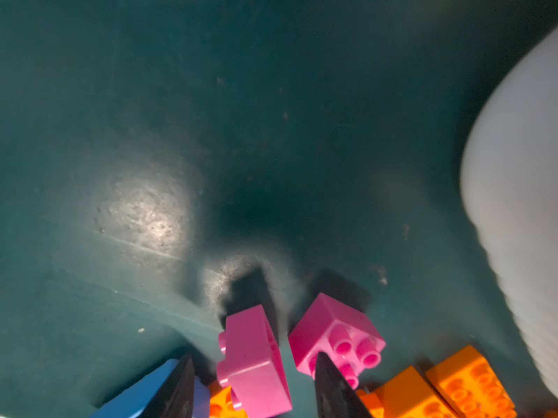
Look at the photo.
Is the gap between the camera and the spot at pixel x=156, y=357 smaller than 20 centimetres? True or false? true
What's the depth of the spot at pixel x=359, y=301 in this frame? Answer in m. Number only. 0.126
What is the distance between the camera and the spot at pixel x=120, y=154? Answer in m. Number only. 0.083
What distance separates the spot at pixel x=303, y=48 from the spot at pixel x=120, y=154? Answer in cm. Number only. 7.5
